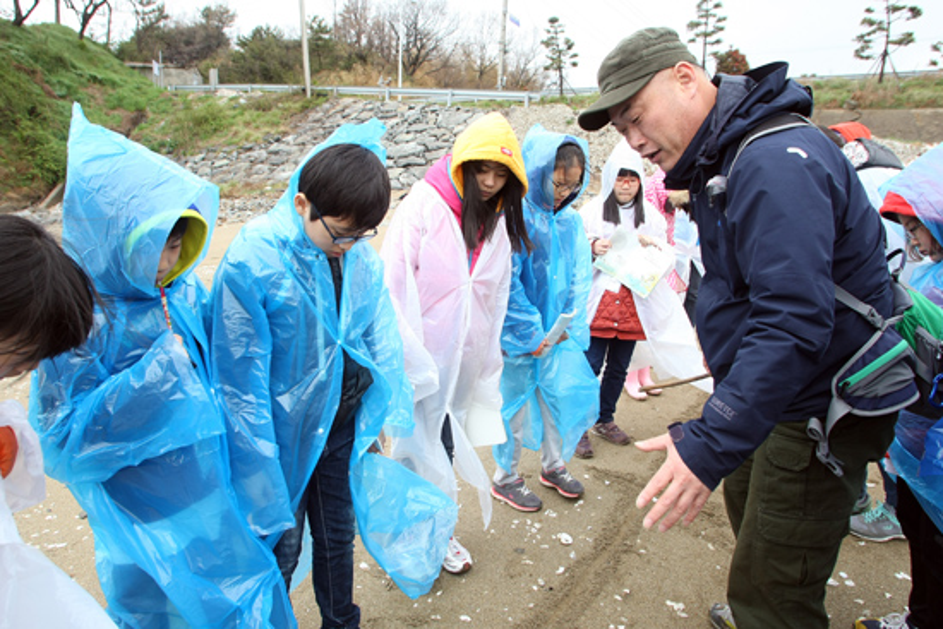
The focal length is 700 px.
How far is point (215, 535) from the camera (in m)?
1.417
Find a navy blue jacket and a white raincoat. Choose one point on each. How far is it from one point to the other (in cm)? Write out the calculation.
Navy blue jacket: pixel (772, 269), depth ≈ 123.3 cm
White raincoat: pixel (450, 311), depth ≈ 202.2 cm
Offset across the image ≈ 59.9 cm
Depth offset = 202.2 - 123.3 = 78.9 cm
Distance = sqrt(offset across the image^2 + depth offset^2) = sqrt(59.9^2 + 78.9^2) = 99.1 cm
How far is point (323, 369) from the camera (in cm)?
159.3
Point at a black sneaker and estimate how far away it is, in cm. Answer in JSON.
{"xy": [876, 525], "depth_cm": 230.2}
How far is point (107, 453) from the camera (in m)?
1.314
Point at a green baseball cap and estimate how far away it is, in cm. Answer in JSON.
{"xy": [633, 69], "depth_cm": 143.5}
